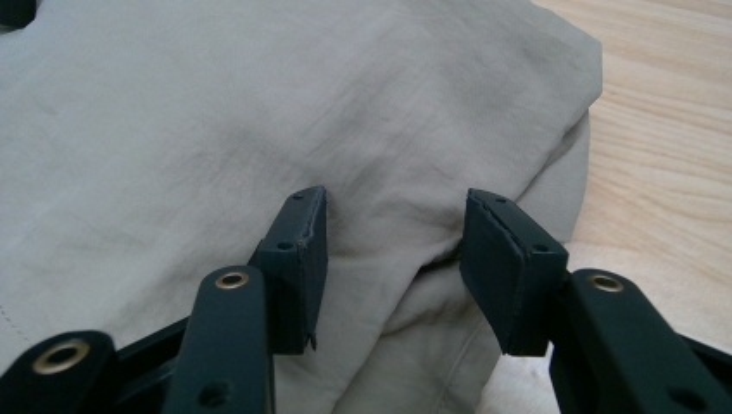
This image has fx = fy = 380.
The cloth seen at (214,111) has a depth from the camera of 0.124 m.
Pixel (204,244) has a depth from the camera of 0.104 m.
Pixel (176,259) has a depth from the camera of 0.102 m.
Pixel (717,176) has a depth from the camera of 0.135 m.
